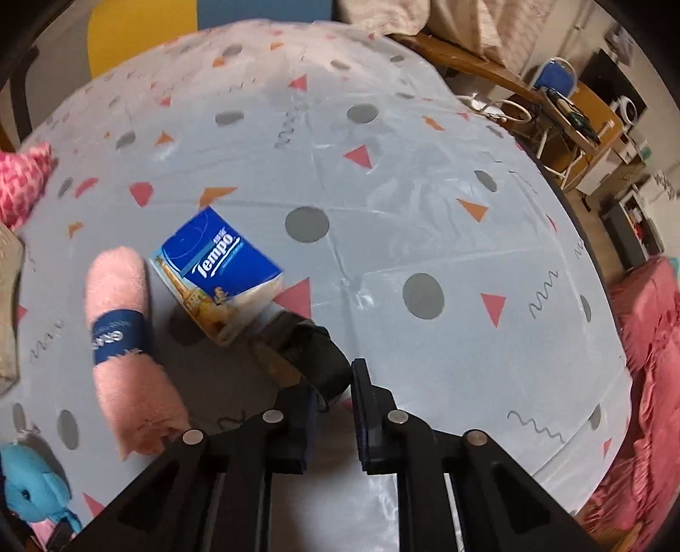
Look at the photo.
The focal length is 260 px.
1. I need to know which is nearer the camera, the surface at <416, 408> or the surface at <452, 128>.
the surface at <416, 408>
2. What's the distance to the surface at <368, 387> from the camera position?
3.7 inches
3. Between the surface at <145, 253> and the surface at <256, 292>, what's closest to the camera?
the surface at <256, 292>
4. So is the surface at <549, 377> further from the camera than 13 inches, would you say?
no
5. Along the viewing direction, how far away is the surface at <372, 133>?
8.2 inches
